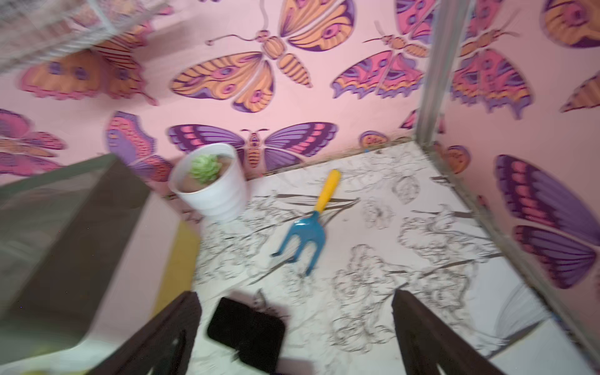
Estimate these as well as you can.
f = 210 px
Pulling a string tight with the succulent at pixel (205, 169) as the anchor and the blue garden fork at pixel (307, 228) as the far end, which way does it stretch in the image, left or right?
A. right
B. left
A
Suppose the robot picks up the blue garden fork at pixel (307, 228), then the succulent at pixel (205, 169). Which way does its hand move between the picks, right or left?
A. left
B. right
A
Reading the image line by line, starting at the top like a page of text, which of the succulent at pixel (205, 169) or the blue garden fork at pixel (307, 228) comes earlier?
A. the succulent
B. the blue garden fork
A
